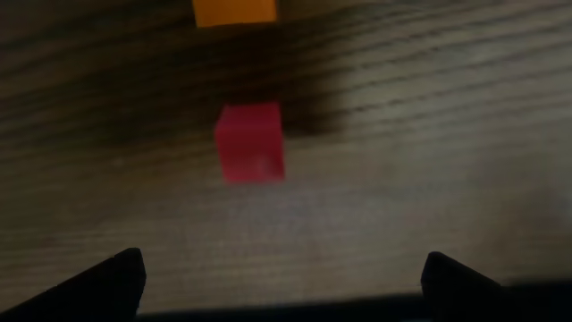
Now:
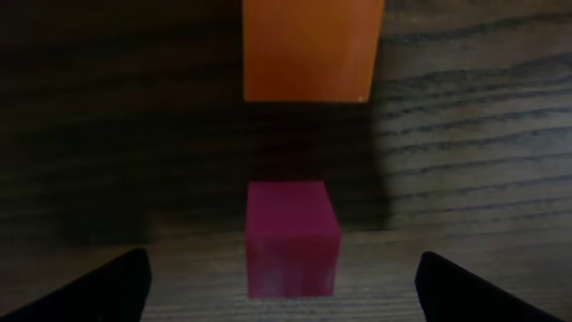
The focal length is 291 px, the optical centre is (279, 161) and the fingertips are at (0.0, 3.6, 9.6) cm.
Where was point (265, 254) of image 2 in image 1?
[231, 145]
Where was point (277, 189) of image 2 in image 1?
[244, 108]
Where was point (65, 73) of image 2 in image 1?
[89, 34]
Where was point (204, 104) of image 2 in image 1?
[186, 46]
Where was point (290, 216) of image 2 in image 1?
[248, 120]
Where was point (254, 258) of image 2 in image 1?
[223, 149]
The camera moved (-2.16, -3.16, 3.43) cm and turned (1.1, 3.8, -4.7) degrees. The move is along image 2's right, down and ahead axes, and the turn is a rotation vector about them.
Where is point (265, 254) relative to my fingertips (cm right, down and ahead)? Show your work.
Same point in image 1: (231, 145)
Lens distortion: small
Corrected for the turn = (231, 145) rotated by (-1.1, -3.8, 4.7) degrees = (212, 146)
Parallax in y = 146 - 254 = -108 px
Pixels from centre = 146 - 161 = -15 px
Depth = (focal length * move down - pixels from centre * move ahead) / parallax = (291 * (-3.16) - (-15) * 3.43) / (-108) = (-919.56 - (-51.45)) / (-108) = -868.11 / (-108) = 8.0 cm
Right of the camera = (x - centre x) * depth / focal length = (265 - 279) * 8.0 / 291 = -0.4 cm
Down from the camera = (y - centre y) * depth / focal length = (254 - 161) * 8.0 / 291 = 2.6 cm
From the fingertips = (right, down, depth) - fingertips = (-0.4, 2.6, 8.0) - (0.0, 3.6, 9.6) = (-0.4, -1.0, -1.6) cm
If I closed now, would that point be between the fingertips? maybe
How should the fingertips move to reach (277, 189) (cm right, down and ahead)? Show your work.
Same point in image 1: (244, 108)
Lens distortion: small
Corrected for the turn = (244, 108) rotated by (-1.1, -3.8, 4.7) degrees = (229, 110)
Parallax in y = 110 - 189 = -79 px
Pixels from centre = 110 - 161 = -51 px
Depth = (focal length * move down - pixels from centre * move ahead) / parallax = (291 * (-3.16) - (-51) * 3.43) / (-79) = (-919.56 - (-174.93)) / (-79) = -744.63 / (-79) = 9.4 cm
Right of the camera = (x - centre x) * depth / focal length = (277 - 279) * 9.4 / 291 = -0.1 cm
Down from the camera = (y - centre y) * depth / focal length = (189 - 161) * 9.4 / 291 = 0.9 cm
From the fingertips = (right, down, depth) - fingertips = (-0.1, 0.9, 9.4) - (0.0, 3.6, 9.6) = (-0.1, -2.7, -0.2) cm
If I closed now, would that point be between the fingertips? no
